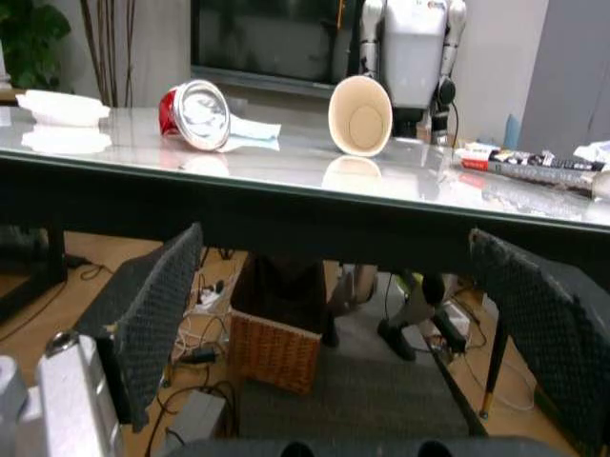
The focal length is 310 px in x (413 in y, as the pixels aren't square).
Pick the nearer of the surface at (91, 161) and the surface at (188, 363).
surface at (91, 161)
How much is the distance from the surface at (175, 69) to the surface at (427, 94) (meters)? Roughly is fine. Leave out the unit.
2.1
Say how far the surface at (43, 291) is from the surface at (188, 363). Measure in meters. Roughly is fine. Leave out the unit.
0.9
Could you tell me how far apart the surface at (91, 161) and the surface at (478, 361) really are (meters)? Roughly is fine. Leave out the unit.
1.8
